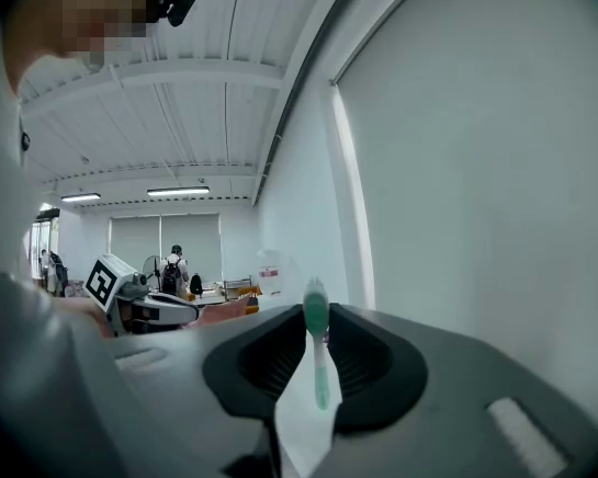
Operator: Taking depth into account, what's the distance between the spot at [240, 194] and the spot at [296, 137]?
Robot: About 3.62 m.
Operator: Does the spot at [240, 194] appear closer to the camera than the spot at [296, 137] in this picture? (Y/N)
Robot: N
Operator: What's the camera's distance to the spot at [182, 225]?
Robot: I'd say 4.44 m.
